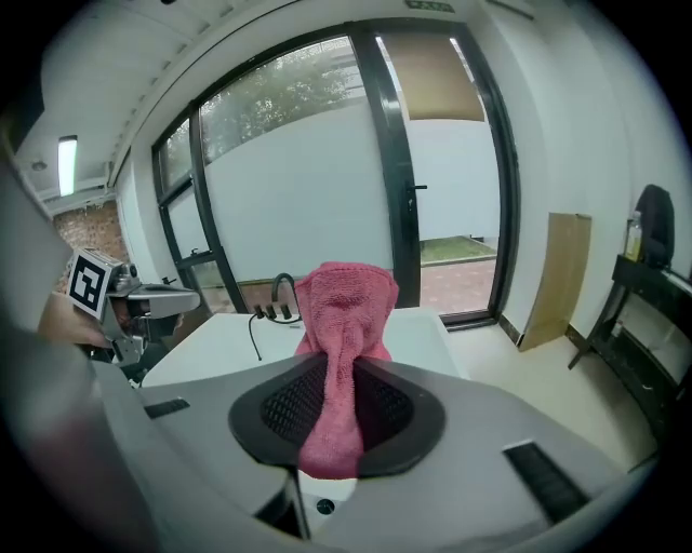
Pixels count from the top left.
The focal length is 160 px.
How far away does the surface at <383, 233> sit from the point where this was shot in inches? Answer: 43.0 in
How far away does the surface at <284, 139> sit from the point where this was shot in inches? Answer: 36.1 in
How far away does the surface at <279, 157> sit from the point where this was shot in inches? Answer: 38.3 in
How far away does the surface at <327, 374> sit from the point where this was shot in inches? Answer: 3.8 in
